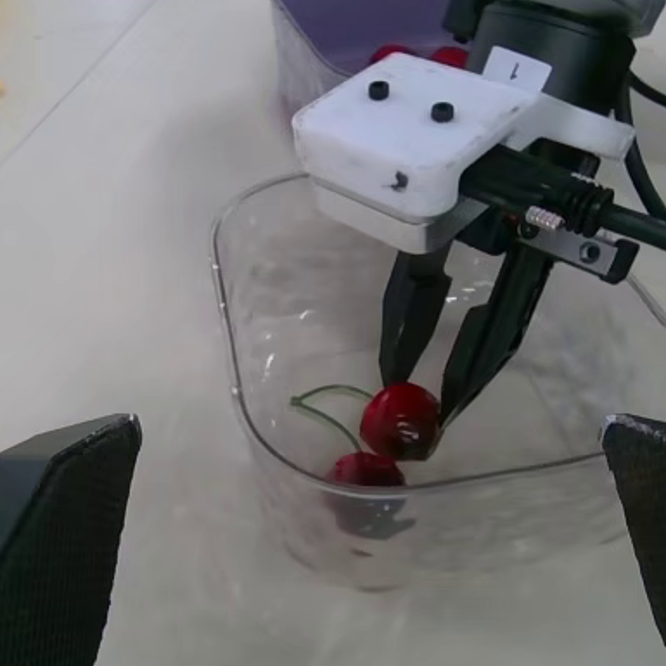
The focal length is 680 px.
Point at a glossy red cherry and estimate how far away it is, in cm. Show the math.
Location: (398, 429)
Edge pixels: (362, 421), (438, 421)
Size in pixels = 438 - 362 = 76 px
True size ≈ 2.8 cm
Depth = focal length × true size / size in pixels = 680 × 2.8 / 76 = 25.1 cm
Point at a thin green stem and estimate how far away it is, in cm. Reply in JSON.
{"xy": [298, 403], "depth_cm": 28.1}
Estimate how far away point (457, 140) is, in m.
0.151
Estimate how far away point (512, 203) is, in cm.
15.3
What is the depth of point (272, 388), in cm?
28.5
